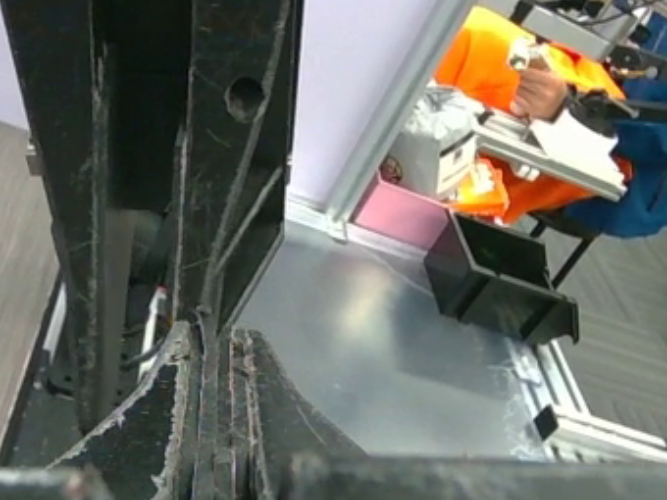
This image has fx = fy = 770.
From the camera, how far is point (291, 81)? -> Approx. 19.6 centimetres.
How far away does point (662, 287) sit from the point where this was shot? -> Approx. 353.5 centimetres.
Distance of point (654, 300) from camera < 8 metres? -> Yes.
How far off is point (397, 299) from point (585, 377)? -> Approx. 190.2 centimetres.
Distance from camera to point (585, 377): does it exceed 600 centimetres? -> No.
